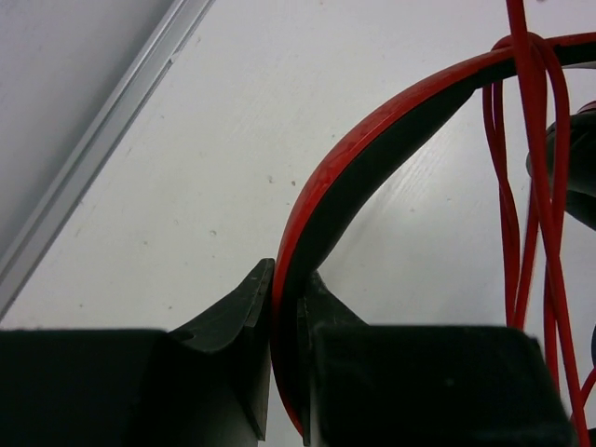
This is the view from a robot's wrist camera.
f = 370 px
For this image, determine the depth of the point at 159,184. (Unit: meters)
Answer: About 0.423 m
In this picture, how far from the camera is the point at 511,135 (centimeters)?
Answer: About 39.4 cm
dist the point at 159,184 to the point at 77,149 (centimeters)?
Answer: About 13.2 cm
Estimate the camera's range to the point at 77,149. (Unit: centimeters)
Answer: About 45.6 cm
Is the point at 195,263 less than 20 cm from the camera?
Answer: No
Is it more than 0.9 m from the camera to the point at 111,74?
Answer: No
